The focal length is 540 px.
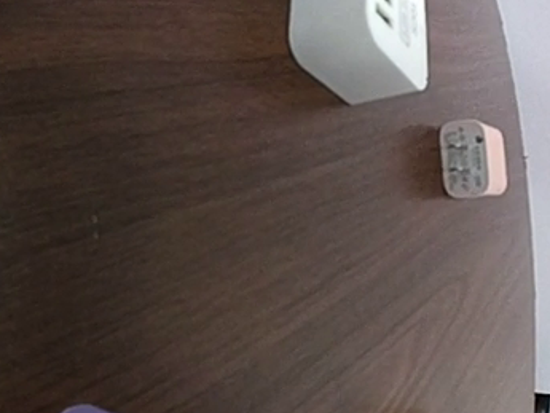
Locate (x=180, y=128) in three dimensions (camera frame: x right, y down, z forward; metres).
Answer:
(-0.024, -0.020, 0.137)

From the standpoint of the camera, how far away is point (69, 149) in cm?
11.0

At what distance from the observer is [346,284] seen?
0.648 feet

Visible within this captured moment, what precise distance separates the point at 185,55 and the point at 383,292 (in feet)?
0.43

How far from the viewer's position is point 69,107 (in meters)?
0.11

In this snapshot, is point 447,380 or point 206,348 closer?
point 206,348

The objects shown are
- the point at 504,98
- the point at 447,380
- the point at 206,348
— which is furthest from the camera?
the point at 504,98

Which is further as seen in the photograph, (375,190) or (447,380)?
(447,380)

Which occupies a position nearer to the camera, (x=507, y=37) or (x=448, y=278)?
(x=448, y=278)

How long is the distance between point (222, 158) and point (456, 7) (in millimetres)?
284

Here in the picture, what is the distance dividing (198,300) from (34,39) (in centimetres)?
7.6

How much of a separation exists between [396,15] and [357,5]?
0.02 meters

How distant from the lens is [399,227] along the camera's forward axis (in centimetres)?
24.0

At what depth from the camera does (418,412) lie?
0.25m

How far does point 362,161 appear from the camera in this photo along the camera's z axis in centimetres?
21.5

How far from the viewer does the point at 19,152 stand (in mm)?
100

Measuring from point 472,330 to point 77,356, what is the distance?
0.28 m

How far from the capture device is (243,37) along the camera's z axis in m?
0.16

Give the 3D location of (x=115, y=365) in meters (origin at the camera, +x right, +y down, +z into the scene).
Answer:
(-0.036, 0.036, 0.114)

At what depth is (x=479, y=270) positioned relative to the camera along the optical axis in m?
0.34

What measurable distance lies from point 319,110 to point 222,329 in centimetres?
8.8

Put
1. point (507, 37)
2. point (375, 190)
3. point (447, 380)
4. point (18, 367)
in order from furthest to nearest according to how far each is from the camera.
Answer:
point (507, 37) → point (447, 380) → point (375, 190) → point (18, 367)

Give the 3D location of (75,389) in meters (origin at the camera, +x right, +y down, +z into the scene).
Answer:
(-0.043, 0.039, 0.105)
